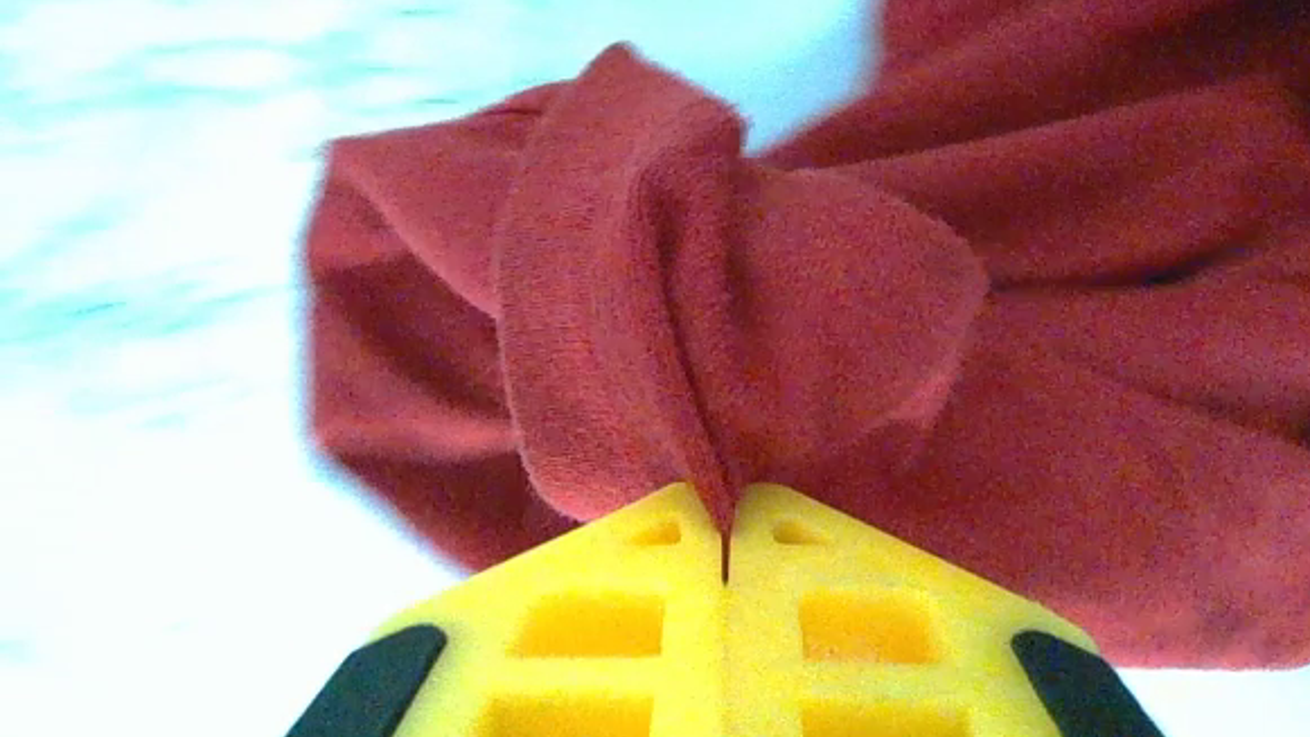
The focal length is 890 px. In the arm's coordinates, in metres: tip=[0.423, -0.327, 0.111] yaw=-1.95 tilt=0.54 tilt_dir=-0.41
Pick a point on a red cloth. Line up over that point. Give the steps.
Red cloth: at (1078, 309)
Where the gripper would land: (723, 407)
Offset right in the image ≈ 0.065 m
Offset up in the image ≈ 0.023 m
Image right, in the arm's axes = (cos(yaw), sin(yaw)) = (cos(-1.95), sin(-1.95)) = (-0.370, -0.929)
Image up, in the arm's axes = (-sin(yaw), cos(yaw)) = (0.929, -0.370)
Move = offset right × image right + offset up × image up = 0.065 × (-0.370, -0.929) + 0.023 × (0.929, -0.370) = (-0.003, -0.069) m
Goal = tip + move = (0.423, -0.327) + (-0.003, -0.069) = (0.420, -0.396) m
Distance to move = √((-0.003)² + (-0.069)²) = 0.069 m
Lined up to begin with (within 0.02 m)? 0.069 ≥ 0.02, so no
